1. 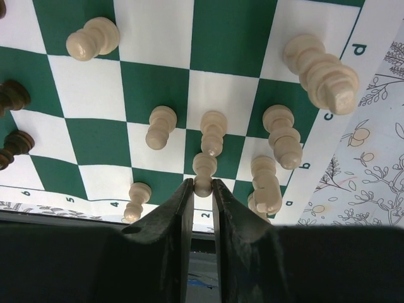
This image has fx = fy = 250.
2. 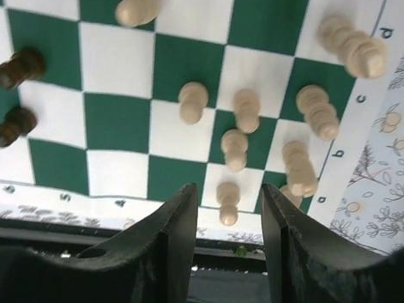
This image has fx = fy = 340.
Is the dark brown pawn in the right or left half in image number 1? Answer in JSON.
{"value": "left"}
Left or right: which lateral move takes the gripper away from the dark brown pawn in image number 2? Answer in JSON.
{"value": "right"}
